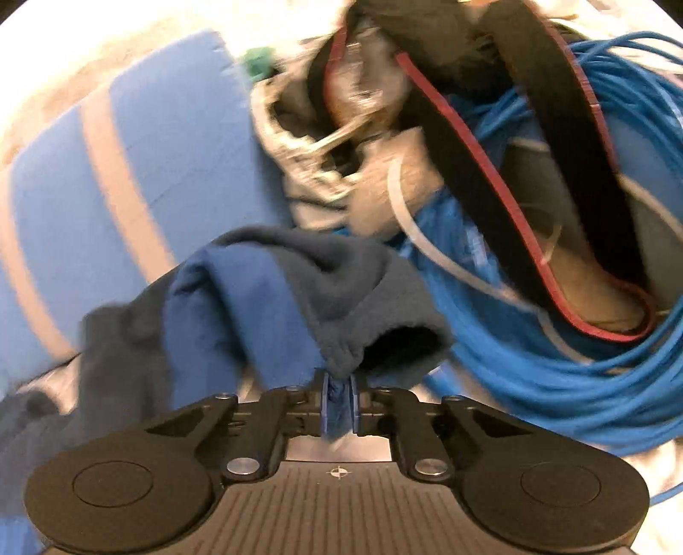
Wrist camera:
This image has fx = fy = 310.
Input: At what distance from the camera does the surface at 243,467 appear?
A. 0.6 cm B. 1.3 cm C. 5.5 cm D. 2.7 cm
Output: C
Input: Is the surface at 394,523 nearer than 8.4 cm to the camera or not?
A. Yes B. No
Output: A
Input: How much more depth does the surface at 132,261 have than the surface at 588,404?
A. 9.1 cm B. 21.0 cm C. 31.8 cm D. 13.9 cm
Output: B
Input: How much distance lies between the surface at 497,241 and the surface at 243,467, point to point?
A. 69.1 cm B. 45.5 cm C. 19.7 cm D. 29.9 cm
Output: C
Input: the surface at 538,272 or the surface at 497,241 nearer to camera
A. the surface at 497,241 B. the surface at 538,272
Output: B
